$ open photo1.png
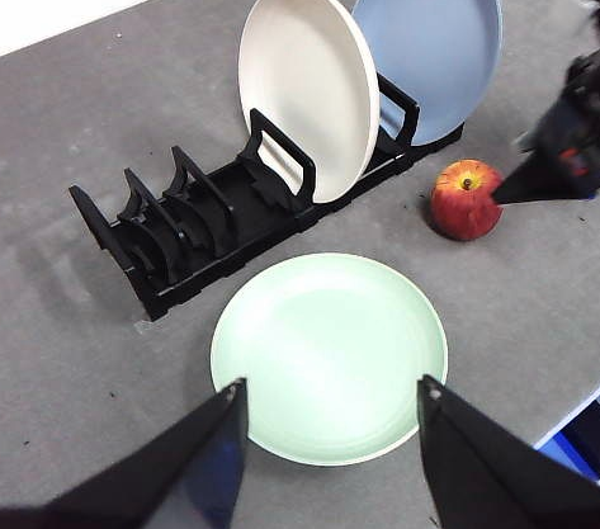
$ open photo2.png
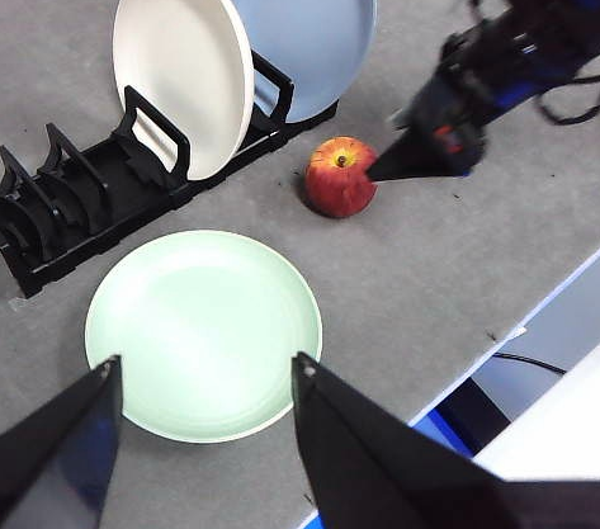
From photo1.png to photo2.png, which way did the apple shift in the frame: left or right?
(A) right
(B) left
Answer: (B) left
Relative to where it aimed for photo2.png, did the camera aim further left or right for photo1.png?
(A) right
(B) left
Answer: (B) left
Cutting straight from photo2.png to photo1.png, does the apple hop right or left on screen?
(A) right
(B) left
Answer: (A) right
